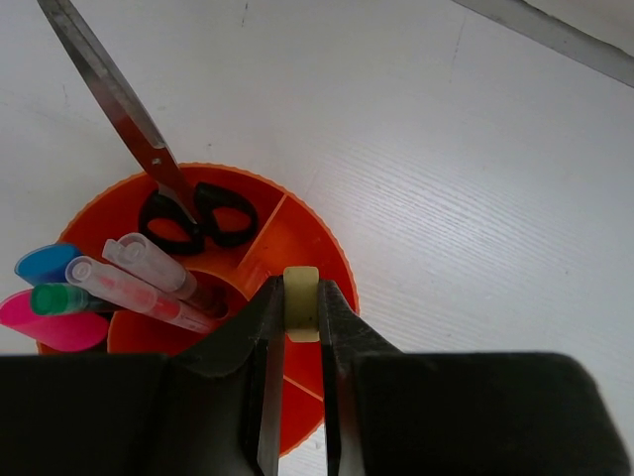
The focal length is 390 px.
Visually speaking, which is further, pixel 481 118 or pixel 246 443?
pixel 481 118

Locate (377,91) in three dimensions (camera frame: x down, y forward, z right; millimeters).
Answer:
(-105, 267, 40)

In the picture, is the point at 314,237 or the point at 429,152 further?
the point at 429,152

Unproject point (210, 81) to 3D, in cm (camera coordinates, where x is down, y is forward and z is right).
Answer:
(-10.8, 25.9, -7.3)

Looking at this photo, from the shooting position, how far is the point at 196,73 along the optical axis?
25.8cm

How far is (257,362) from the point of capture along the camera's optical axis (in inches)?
2.90

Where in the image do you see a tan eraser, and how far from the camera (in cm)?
[301,309], 13.3 cm

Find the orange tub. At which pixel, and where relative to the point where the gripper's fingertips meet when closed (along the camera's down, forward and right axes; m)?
(332, 260), offset (-0.008, 0.035, 0.012)

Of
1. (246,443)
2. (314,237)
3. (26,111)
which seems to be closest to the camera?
(246,443)

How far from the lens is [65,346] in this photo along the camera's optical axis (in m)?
0.165

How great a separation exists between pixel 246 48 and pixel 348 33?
70 millimetres

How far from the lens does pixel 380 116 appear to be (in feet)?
0.880

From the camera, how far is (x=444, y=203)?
0.904ft

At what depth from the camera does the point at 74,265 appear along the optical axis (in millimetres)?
88

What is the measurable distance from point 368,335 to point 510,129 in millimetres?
247

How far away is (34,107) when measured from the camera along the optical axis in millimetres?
252

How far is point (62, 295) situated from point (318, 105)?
0.666ft

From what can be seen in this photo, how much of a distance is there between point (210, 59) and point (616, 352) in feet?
1.200

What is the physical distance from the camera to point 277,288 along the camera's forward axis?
0.129 metres
